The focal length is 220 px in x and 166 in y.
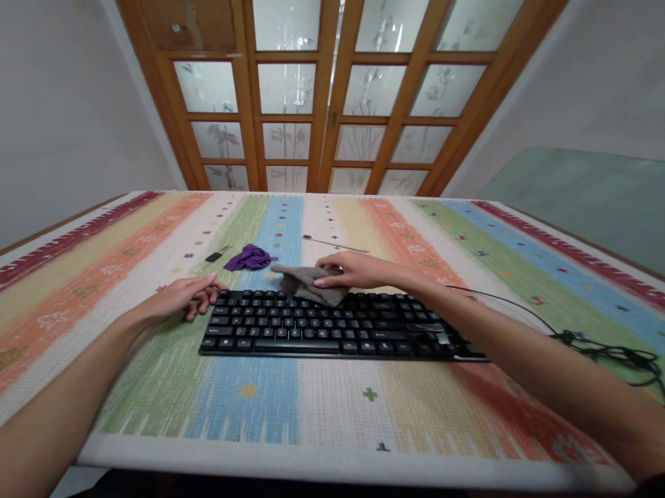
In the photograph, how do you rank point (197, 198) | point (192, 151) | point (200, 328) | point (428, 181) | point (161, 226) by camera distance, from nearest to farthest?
point (200, 328)
point (161, 226)
point (197, 198)
point (192, 151)
point (428, 181)

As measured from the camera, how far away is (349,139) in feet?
6.26

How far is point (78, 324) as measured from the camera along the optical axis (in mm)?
263

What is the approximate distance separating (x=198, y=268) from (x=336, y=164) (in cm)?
206.2

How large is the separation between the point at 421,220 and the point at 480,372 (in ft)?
1.78

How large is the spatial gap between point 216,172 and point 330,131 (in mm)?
1149

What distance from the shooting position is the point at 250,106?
61.63 inches

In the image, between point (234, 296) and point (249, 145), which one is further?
point (249, 145)

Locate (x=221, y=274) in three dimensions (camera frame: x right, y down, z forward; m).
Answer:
(-0.224, 0.069, 0.402)

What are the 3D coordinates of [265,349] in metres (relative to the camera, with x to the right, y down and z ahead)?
(-0.091, 0.182, 0.279)

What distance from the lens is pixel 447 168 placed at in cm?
220.6

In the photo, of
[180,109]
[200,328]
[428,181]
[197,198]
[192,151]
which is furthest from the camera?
[428,181]

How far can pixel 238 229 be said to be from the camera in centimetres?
55.5

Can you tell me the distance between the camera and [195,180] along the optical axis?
193.2 cm

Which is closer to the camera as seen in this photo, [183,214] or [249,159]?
[183,214]

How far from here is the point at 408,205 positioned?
33.65 inches

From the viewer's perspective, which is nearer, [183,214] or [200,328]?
[200,328]

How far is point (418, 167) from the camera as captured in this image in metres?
2.16

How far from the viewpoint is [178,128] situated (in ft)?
5.18

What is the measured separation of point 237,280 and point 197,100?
6.564ft

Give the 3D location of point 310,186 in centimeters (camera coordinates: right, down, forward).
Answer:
(-23.2, -85.2, 221.4)

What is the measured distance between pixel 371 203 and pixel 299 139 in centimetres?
150.4

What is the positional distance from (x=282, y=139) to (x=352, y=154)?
0.64 m
